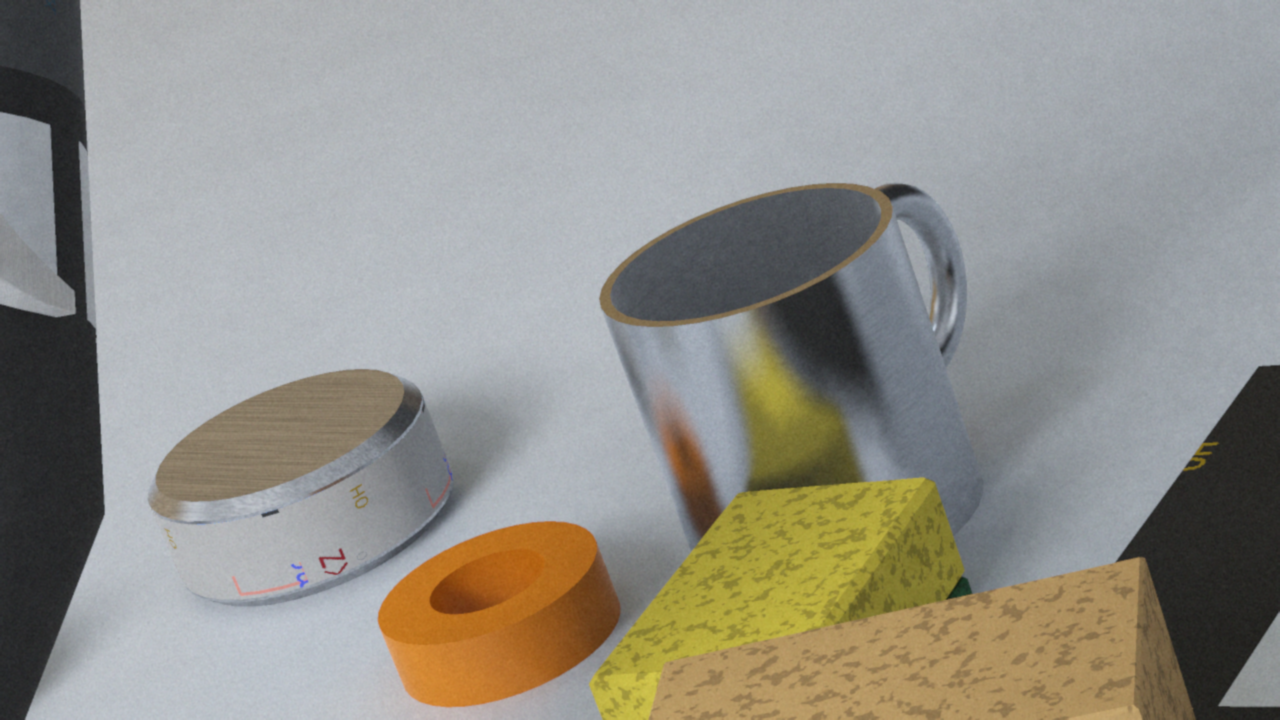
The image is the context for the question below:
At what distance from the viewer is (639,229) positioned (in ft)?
3.778

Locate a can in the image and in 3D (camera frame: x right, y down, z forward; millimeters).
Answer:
(301, 488), at (-95, 36, 955)

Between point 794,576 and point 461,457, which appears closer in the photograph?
point 794,576

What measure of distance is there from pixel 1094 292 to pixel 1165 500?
0.222 m

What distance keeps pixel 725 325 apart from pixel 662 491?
128mm

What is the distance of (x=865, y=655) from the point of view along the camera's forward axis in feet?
2.107

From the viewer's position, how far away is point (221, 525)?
96.0cm

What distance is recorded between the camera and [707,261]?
0.905 metres

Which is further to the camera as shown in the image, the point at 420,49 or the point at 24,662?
the point at 420,49

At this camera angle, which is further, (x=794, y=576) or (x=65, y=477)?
(x=794, y=576)

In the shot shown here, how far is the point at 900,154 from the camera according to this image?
1133 millimetres

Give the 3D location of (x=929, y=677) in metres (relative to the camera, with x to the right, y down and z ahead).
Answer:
(0.053, 0.058, 0.627)

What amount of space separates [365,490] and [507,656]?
0.111 m

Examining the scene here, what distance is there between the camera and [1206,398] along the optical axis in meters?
0.893

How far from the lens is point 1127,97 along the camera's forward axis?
111.1 cm

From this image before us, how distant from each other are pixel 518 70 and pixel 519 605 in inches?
20.62

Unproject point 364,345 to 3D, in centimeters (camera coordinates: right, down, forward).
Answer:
(-9.2, -0.5, 113.9)

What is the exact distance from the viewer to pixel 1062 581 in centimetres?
64.3
